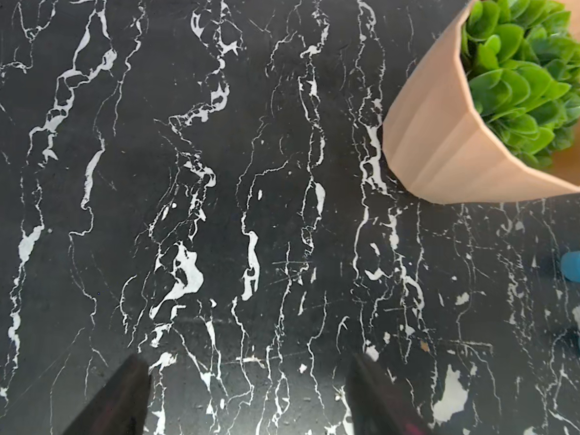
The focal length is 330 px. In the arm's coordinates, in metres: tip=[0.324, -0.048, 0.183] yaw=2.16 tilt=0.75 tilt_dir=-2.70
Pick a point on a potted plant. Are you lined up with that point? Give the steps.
Potted plant: at (523, 98)
Where the gripper would land if lowered straight down: (222, 316)
Offset right in the image ≈ 0.165 m
Offset up in the image ≈ 0.119 m
Image right, in the arm's axes = (cos(yaw), sin(yaw)) = (cos(2.16), sin(2.16)) = (-0.556, 0.831)
Image up, in the arm's axes = (-sin(yaw), cos(yaw)) = (-0.831, -0.556)
Move = offset right × image right + offset up × image up = 0.165 × (-0.556, 0.831) + 0.119 × (-0.831, -0.556) = (-0.191, 0.071) m
Goal = tip + move = (0.324, -0.048) + (-0.191, 0.071) = (0.133, 0.023) m
Length of the move = √((-0.191)² + 0.071²) = 0.204 m
Lined up (within 0.02 m)? 0.204 ≥ 0.02, so no
